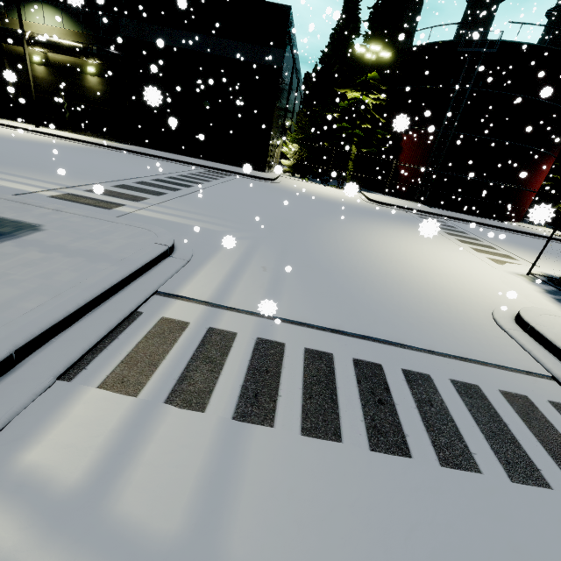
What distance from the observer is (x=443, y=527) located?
2240 mm

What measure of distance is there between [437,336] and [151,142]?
26867 millimetres

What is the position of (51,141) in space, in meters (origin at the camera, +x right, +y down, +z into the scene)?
(-15.36, -9.31, 18.80)

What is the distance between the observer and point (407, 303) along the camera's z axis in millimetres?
5973

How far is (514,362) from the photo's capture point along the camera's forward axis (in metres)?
4.66

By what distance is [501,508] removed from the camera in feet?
8.10

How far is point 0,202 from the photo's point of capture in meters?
6.15

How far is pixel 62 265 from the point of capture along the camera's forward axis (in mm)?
4273

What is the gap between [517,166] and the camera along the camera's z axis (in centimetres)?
2369

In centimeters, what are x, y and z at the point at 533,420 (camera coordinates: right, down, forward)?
(321, 178, 356)

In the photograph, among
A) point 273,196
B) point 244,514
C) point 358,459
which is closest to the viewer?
point 244,514

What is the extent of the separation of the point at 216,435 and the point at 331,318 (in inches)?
110

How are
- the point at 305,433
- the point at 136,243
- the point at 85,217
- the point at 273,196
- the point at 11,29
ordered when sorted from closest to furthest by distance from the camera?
the point at 305,433, the point at 136,243, the point at 85,217, the point at 273,196, the point at 11,29

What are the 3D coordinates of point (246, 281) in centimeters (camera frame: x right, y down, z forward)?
(-66, 3, 549)

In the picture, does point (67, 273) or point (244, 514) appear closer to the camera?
point (244, 514)

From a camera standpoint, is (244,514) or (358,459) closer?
(244,514)

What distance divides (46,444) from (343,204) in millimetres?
17302

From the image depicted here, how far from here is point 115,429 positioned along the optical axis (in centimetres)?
246

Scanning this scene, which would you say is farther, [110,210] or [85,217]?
[110,210]

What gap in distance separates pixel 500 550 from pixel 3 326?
489cm

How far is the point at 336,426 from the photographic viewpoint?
295 centimetres

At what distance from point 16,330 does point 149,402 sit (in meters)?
1.58

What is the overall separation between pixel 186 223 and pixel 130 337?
5180 millimetres
